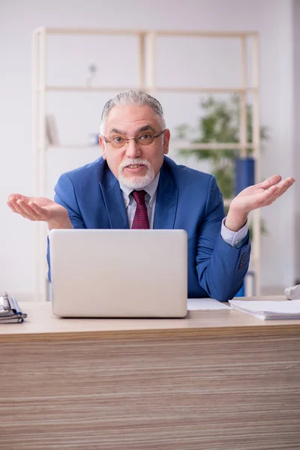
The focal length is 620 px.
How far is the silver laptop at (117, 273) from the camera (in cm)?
153.0
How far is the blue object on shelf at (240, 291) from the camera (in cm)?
308.7
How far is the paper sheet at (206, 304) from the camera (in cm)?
185.3
